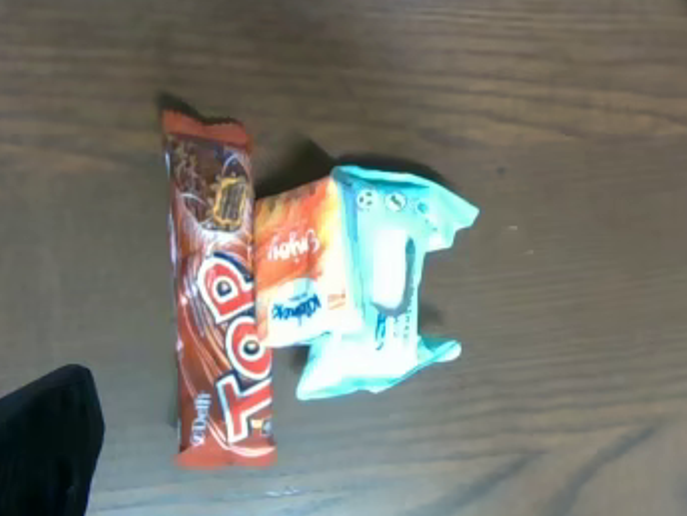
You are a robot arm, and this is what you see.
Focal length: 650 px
Distance, please: fingertips to the small orange packet at (306, 305).
Looks like 8.5 inches.
